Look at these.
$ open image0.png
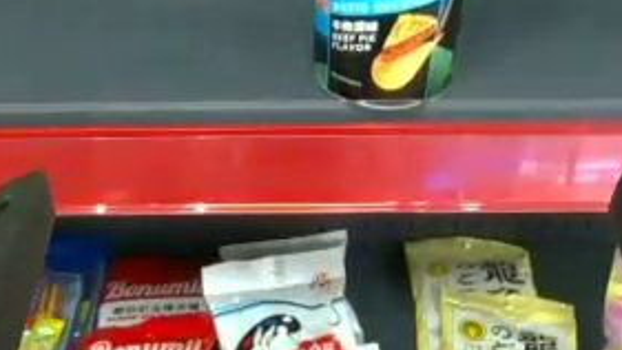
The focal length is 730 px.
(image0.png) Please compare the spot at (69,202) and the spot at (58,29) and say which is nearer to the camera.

The spot at (69,202).

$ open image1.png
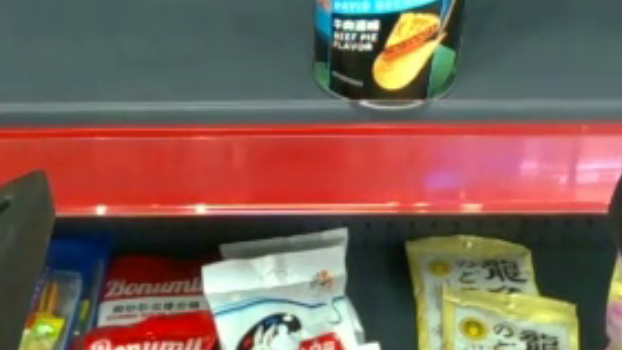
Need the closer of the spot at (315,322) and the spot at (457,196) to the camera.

The spot at (457,196).

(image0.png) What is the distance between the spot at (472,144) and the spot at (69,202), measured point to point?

Approximately 180 mm.

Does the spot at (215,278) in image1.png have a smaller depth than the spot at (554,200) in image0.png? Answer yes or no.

No.

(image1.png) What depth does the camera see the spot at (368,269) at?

Approximately 798 mm.

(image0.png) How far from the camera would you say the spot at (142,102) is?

Approximately 328 mm.

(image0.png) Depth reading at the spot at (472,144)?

Approximately 325 mm.

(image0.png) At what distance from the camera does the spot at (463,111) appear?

Approximately 326 mm.

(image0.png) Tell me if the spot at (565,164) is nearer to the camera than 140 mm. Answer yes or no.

No.

